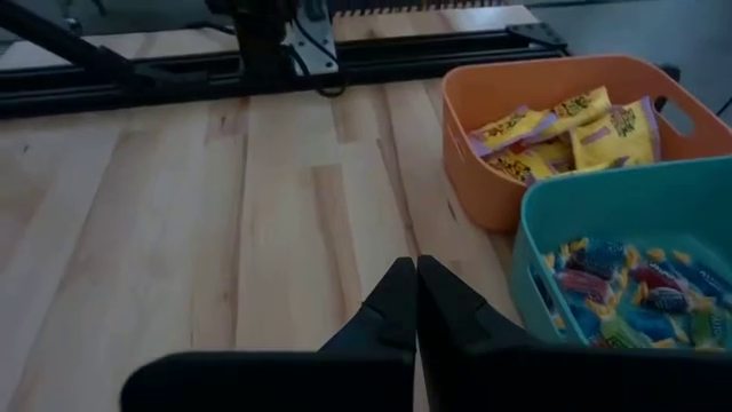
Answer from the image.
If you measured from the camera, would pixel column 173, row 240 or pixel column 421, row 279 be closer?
Looks like pixel column 421, row 279.
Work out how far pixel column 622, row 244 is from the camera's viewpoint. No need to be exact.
I'd estimate 296 mm.
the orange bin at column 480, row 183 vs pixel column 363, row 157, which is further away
My answer is pixel column 363, row 157.
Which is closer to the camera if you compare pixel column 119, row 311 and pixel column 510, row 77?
Pixel column 119, row 311 is closer.
